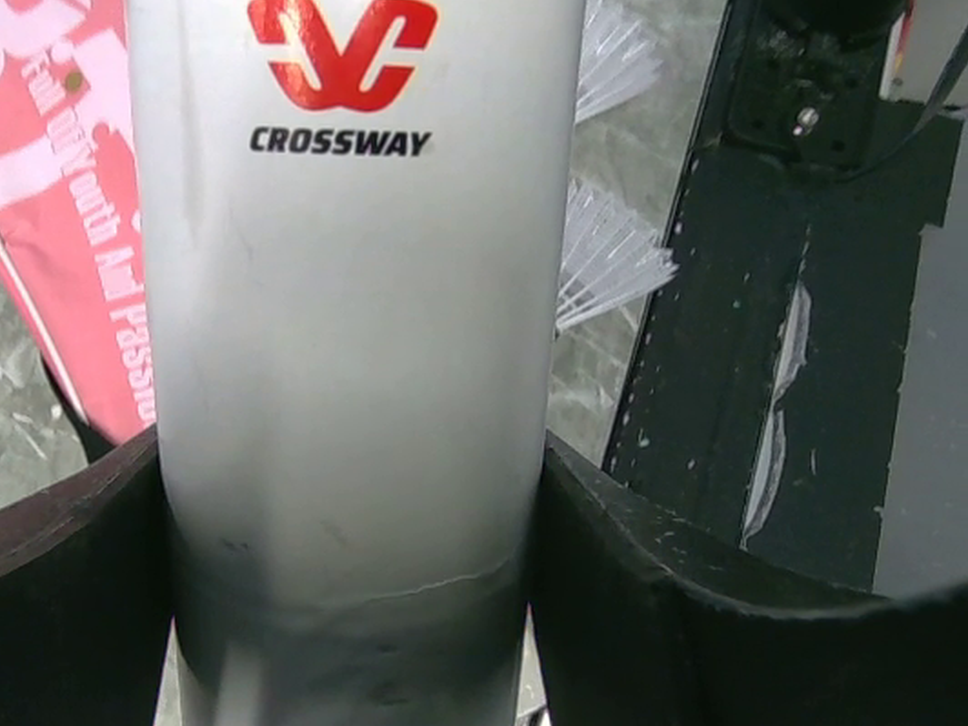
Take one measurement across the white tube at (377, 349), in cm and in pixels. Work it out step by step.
True size ~ 5.5 cm
Edge pixels: (153, 349), (548, 349)
Size in pixels = 548 - 153 = 395 px
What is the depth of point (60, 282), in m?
0.335
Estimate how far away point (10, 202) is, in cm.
35.5
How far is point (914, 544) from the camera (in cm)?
30.0
